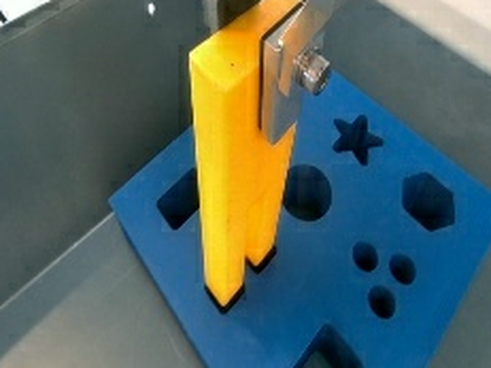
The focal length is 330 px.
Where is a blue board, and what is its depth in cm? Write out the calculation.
Position in the image: (381, 239)
Edges: (191, 341), (465, 174)
Span in the image = sqrt((465 - 191)^2 + (341 - 174)^2) = 321 px
Physical span ≈ 24.0 cm
Depth = focal length * physical span / span in the image = 330 * 24.0 / 321 = 24.7 cm
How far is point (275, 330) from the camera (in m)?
0.221
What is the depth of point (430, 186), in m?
0.280
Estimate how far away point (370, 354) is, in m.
0.211
